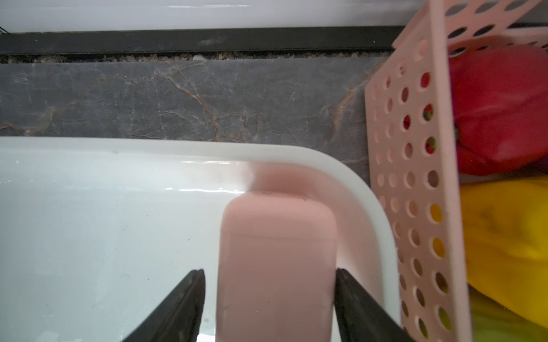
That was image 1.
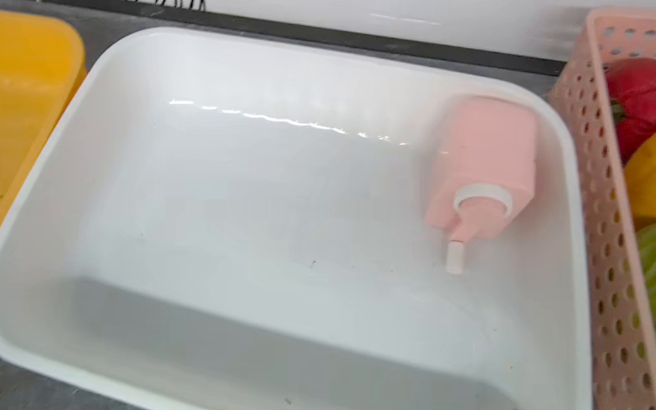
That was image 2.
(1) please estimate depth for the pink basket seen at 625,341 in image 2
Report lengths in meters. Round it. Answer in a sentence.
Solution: Along the camera's viewing axis, the pink basket seen at 625,341 in image 2 is 0.25 m out.
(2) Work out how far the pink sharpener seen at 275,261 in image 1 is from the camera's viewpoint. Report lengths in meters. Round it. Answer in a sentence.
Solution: The pink sharpener seen at 275,261 in image 1 appears at a camera distance of 0.08 m.
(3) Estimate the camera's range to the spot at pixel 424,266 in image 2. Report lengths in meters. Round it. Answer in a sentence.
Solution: From the lens, the spot at pixel 424,266 in image 2 is about 0.33 m away.
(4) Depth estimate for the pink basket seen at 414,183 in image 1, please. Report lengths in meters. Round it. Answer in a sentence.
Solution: The scene depth at the pink basket seen at 414,183 in image 1 is 0.10 m.
